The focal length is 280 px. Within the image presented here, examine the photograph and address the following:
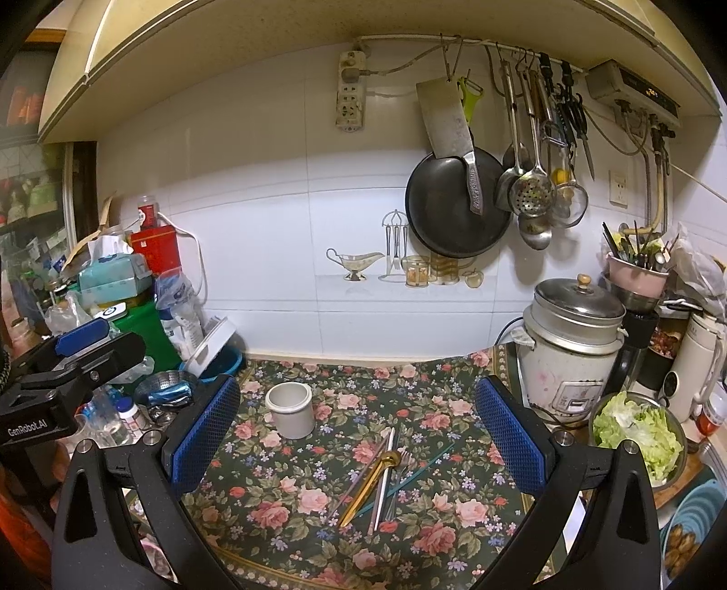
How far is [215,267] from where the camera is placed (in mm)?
706

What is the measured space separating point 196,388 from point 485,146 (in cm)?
87.2

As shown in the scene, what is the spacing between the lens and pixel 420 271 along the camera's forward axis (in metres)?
0.636

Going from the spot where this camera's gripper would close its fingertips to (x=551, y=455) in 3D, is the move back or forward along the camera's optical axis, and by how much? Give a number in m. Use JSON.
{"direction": "back", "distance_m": 0.071}

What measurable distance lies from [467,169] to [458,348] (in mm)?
442

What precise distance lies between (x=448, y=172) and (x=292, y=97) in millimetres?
401

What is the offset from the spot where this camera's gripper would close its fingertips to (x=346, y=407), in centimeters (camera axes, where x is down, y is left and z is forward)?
(20.7, 2.1, 47.8)

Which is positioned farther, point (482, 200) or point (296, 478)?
point (482, 200)

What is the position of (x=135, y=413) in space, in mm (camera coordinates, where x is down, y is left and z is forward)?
(254, 495, 449)

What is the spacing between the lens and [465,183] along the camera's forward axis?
1.559 ft

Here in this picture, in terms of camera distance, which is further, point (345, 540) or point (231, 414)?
point (345, 540)

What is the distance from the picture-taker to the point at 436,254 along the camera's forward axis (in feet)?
2.023

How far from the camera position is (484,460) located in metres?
0.423

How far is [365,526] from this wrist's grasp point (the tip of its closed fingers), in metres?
0.371

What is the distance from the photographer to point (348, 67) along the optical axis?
446mm

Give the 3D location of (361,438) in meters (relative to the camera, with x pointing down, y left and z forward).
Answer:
(0.277, -0.013, 0.516)

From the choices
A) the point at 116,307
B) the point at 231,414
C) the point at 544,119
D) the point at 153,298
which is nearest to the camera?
the point at 231,414

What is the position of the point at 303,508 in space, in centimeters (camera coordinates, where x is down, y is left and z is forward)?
(34.0, 8.4, 36.1)

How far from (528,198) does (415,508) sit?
0.607 m

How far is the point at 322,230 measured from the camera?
0.632 meters

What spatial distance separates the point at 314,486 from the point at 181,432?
1.436ft

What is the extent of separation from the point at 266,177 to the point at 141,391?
609mm

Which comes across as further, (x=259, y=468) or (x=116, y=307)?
(x=116, y=307)

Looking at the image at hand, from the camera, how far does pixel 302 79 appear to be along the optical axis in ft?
1.641

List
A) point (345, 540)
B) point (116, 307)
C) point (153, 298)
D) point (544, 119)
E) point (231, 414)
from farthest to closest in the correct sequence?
point (153, 298) > point (116, 307) > point (544, 119) > point (345, 540) > point (231, 414)

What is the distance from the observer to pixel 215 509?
0.334 metres

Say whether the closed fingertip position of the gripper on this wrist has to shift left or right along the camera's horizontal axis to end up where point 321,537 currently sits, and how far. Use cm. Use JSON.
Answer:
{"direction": "left", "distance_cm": 5.2}
